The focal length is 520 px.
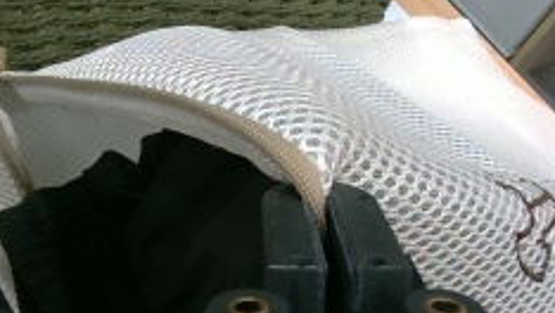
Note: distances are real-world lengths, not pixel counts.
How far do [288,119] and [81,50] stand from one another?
0.559 ft

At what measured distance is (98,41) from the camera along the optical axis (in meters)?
0.266

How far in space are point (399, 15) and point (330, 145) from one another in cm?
32.2

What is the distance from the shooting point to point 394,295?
7.5 centimetres

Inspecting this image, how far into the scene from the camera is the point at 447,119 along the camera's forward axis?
1.186 ft

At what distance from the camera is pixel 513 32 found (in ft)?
4.594

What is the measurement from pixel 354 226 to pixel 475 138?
0.299m

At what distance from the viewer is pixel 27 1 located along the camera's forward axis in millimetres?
225

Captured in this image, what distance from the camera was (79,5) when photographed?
0.243 metres

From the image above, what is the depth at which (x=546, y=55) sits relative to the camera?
1.510m

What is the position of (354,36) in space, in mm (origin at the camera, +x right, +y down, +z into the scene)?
(55, -85, 378)

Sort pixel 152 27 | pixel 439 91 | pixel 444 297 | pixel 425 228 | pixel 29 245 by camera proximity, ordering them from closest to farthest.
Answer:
pixel 444 297 < pixel 425 228 < pixel 29 245 < pixel 152 27 < pixel 439 91

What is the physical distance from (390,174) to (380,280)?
6.3 centimetres

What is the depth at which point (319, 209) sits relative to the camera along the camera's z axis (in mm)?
99

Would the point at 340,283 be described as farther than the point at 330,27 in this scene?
No

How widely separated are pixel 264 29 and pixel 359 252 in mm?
269

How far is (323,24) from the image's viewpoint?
1.213 ft

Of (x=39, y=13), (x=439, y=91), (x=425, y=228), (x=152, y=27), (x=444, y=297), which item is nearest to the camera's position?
(x=444, y=297)

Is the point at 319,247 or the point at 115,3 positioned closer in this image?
the point at 319,247

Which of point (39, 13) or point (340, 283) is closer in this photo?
point (340, 283)

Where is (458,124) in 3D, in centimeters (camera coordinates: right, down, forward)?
(12.6, -2.2, 36.2)

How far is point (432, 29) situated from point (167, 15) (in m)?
0.221

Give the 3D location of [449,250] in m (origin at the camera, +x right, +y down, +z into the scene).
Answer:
(0.047, 0.026, 0.141)
